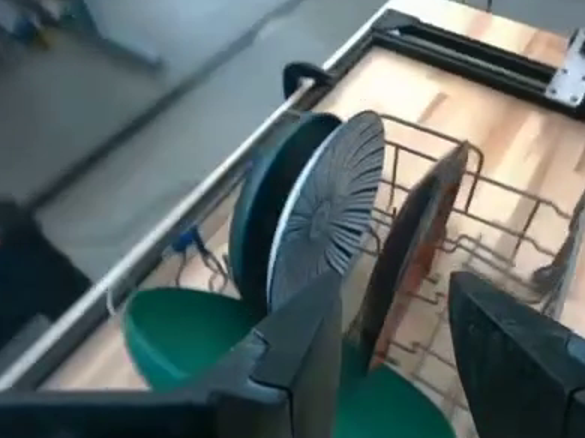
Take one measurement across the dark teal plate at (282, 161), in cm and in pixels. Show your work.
True span ≈ 15.0 cm
Edge pixels: (238, 290), (308, 114)
Span in pixels = √((308 − 238)² + (290 − 114)²) = 189 px
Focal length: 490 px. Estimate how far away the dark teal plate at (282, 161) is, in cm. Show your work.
Depth = focal length × true span ÷ span in pixels = 490 × 15.0 ÷ 189 = 38.9 cm
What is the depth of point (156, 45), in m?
2.152
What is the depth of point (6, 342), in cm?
125.5
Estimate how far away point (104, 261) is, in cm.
152.4
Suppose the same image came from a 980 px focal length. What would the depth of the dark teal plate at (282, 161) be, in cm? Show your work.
Depth = focal length × true span ÷ span in pixels = 980 × 15.0 ÷ 189 = 77.8 cm
